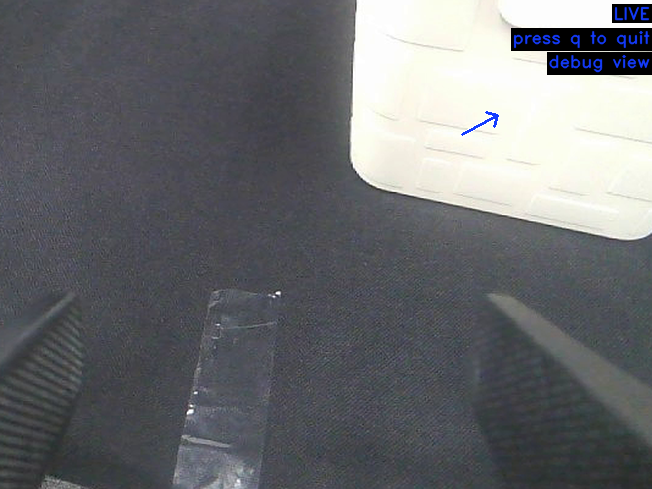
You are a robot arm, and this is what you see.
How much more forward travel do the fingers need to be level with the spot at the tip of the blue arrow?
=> 225 millimeters
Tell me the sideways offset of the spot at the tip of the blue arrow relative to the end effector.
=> right by 126 millimeters
